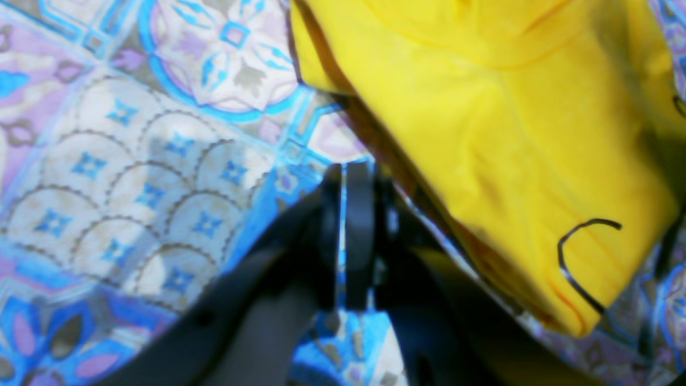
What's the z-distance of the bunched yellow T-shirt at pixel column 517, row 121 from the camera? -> Approx. 7.7 inches.
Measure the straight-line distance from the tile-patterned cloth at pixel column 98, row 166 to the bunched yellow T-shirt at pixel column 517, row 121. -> Approx. 8.4 inches.
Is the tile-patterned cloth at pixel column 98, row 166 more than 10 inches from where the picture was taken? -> No.
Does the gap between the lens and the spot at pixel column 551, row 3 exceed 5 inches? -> Yes.
